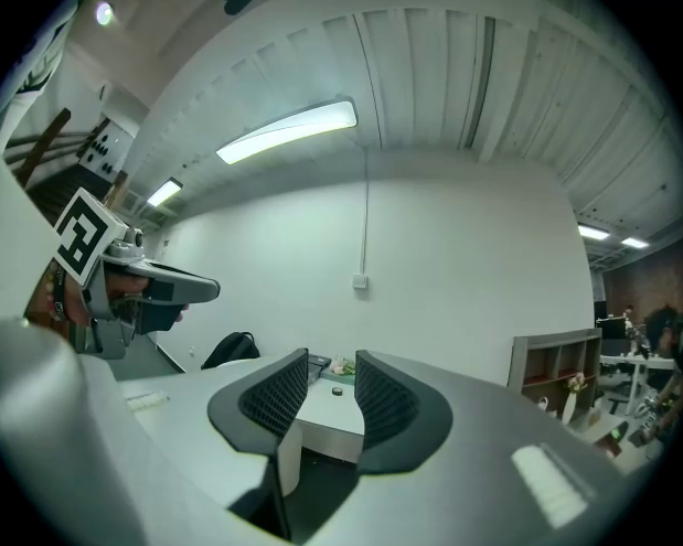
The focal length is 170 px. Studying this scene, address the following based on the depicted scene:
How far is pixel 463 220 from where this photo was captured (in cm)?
96.3

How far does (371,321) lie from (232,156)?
5.439 feet

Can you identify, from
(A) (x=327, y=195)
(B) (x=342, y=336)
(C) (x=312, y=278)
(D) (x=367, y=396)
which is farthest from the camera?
(A) (x=327, y=195)

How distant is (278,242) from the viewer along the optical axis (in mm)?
1329

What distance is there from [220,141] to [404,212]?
1896 millimetres

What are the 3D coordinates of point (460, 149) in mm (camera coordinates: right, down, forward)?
(1055, -1075, 1084)

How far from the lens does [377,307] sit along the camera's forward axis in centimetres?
99.3

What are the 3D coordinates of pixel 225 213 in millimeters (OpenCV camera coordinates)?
(-1395, -720, 1698)

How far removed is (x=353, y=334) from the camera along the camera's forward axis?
0.991 m

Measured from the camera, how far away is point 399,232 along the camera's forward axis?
1067 mm

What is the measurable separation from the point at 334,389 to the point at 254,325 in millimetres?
842

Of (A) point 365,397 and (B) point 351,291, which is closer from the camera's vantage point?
(A) point 365,397

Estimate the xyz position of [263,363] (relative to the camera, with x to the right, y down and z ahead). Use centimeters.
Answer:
(-4.4, 5.1, 8.2)

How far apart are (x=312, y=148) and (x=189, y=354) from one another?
256.9cm

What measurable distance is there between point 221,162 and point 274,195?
89.2cm

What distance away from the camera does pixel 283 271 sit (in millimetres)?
1243

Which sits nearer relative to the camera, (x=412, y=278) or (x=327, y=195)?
(x=412, y=278)

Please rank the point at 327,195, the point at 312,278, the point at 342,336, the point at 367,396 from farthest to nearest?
the point at 327,195 → the point at 312,278 → the point at 342,336 → the point at 367,396

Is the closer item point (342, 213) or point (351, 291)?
point (351, 291)

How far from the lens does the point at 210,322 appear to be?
135.6cm

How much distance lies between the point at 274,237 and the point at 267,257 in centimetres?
18.3

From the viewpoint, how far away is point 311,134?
2.975 feet

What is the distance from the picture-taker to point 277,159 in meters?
1.489
